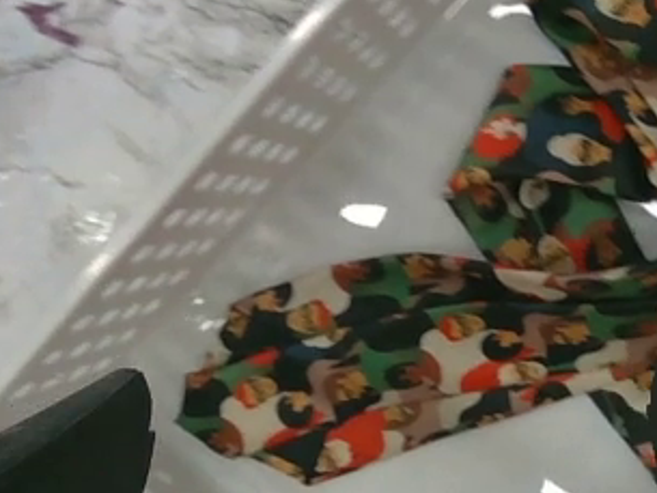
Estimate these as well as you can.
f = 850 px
**So how much further back is pixel (169, 407) than pixel (123, 257), then?**
about 9.0 centimetres

**What's the difference between how far pixel (518, 35) is and how far pixel (132, 405) is from the camera?**
about 15.6 centimetres

**Please report the distance between the lens and pixel (1, 31).**
about 34.5 centimetres

**Is pixel (283, 164) nearer than 13 centimetres to the camera or not? Yes or no?**
no

**Looking at this photo, what's the depth of pixel (429, 199)?**
about 31.1 centimetres

**Find the distance between pixel (123, 257) and pixel (283, 164).**
about 7.3 centimetres

